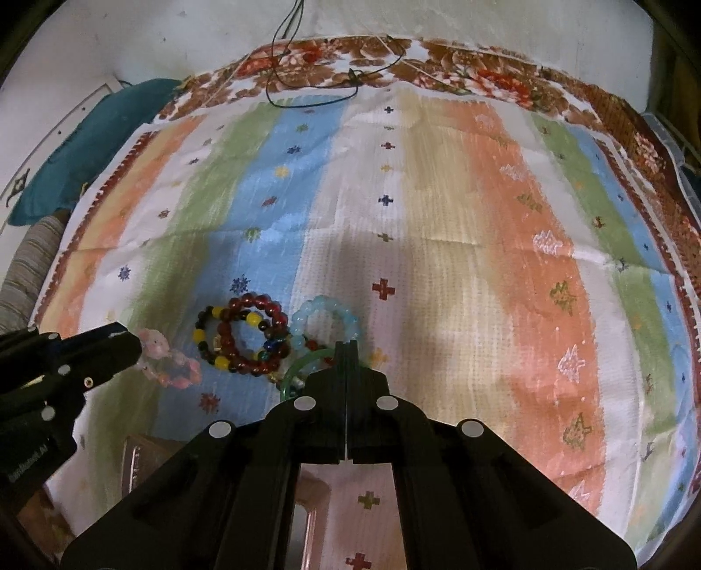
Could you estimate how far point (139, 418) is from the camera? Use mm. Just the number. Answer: 179
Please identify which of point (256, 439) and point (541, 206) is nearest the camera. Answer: point (256, 439)
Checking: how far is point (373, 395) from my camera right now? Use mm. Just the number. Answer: 83
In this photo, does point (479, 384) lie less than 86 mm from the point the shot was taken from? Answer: No
